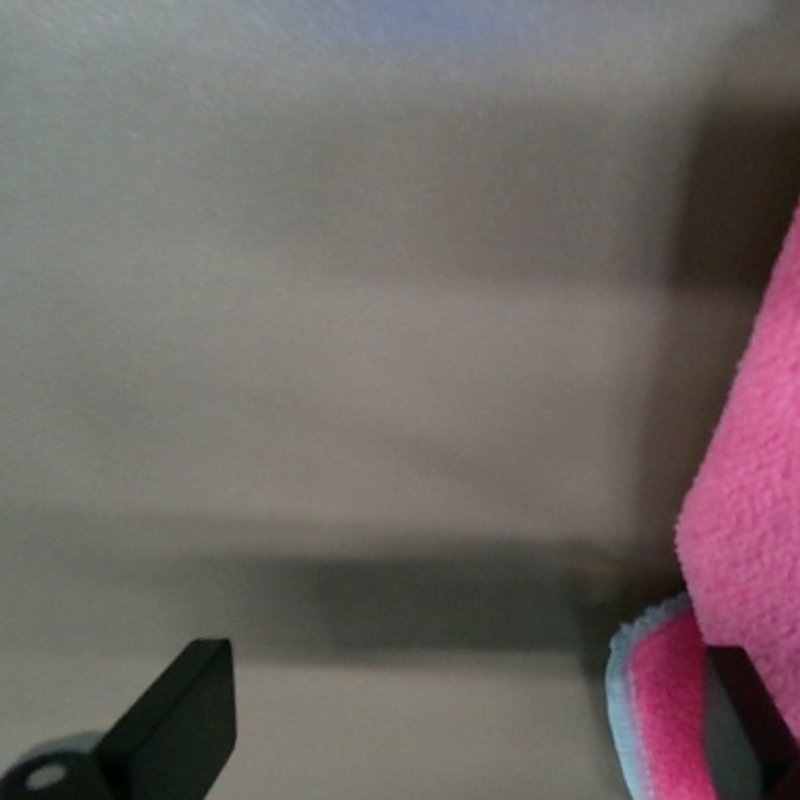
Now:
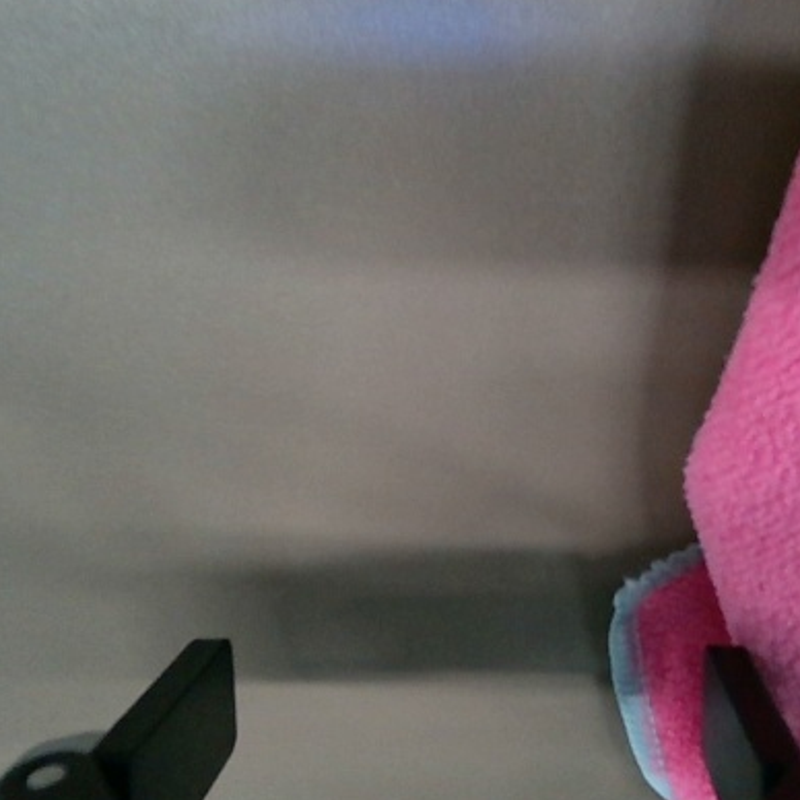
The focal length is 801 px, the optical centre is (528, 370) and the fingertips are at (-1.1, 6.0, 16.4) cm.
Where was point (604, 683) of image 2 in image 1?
[599, 711]
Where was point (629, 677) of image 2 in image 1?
[624, 713]
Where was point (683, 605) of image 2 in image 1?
[673, 647]
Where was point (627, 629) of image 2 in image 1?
[622, 669]
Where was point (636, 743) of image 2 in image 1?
[628, 773]
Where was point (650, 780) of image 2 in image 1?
out of view
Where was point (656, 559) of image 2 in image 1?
[650, 605]
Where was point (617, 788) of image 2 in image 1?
out of view
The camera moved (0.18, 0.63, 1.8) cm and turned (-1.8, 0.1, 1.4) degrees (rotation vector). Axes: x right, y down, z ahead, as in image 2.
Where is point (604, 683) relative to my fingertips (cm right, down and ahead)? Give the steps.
Same point in image 1: (599, 711)
Lens distortion: small
Corrected for the turn = (599, 711) rotated by (1.8, -0.1, -1.4) degrees = (605, 680)
Shift in y = 680 − 683 = -3 px, too small to triangulate
Depth by eye ≈ 16.8 cm
Right of the camera = (x − centre x) × depth ÷ focal length = (604 − 528) × 16.8 ÷ 801 = 1.6 cm
Down from the camera = (y − centre y) × depth ÷ focal length = (683 − 370) × 16.8 ÷ 801 = 6.6 cm
Offset = (right, down, depth) − fingertips = (1.6, 6.6, 16.8) − (-1.1, 6.0, 16.4) = (2.7, 0.6, 0.4) cm
Between the fingers? maybe
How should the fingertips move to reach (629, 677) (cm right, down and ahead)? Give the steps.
Same point in image 1: (624, 713)
Lens distortion: small
Corrected for the turn = (624, 713) rotated by (1.8, -0.1, -1.4) degrees = (629, 681)
Shift in y = 681 − 677 = 4 px, too small to triangulate
Depth by eye ≈ 15.8 cm
Right of the camera = (x − centre x) × depth ÷ focal length = (629 − 528) × 15.8 ÷ 801 = 2.0 cm
Down from the camera = (y − centre y) × depth ÷ focal length = (677 − 370) × 15.8 ÷ 801 = 6.1 cm
Offset = (right, down, depth) − fingertips = (2.0, 6.1, 15.8) − (-1.1, 6.0, 16.4) = (3.1, 0.1, -0.6) cm
Between the fingers? maybe
